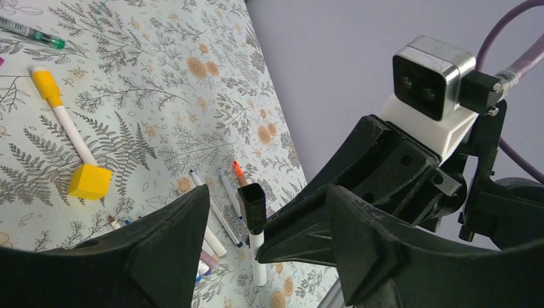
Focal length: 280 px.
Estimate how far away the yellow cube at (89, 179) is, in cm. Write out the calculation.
True size: about 3.2 cm
Endpoints: (85, 198), (94, 165)
Size in pixels = sqrt((94 - 85)^2 + (198 - 165)^2) = 34 px
Distance = focal length * true size / size in pixels = 280 * 3.2 / 34 = 26.4 cm
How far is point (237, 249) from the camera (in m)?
0.404
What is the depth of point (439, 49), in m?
0.166
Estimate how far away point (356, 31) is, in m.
0.582
